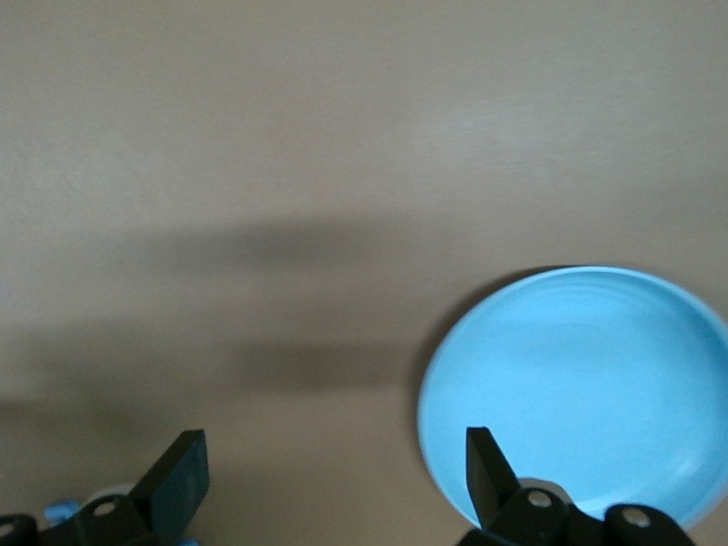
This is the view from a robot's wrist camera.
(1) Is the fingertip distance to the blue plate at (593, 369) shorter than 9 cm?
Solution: no
